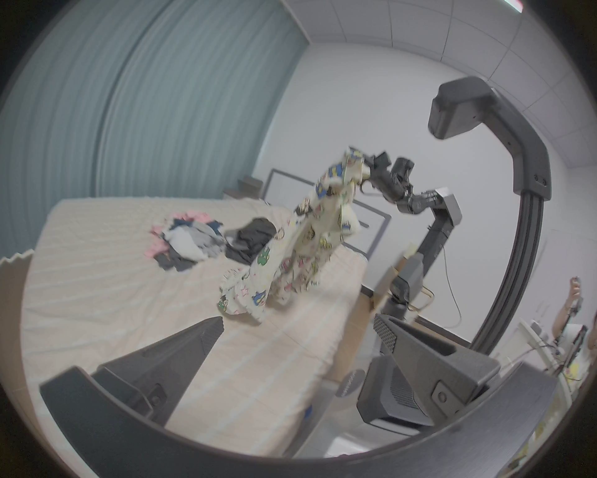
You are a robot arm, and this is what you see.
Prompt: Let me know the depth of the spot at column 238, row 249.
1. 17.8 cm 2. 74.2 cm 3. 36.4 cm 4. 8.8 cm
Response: 2

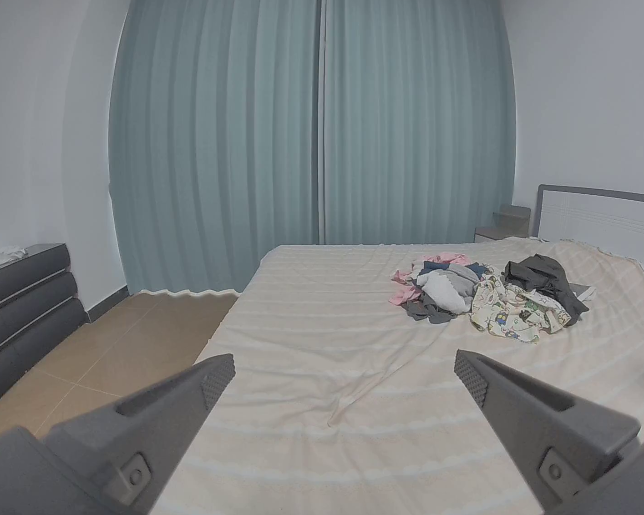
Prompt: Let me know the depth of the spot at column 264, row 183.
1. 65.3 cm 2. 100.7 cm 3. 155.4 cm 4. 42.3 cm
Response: 3

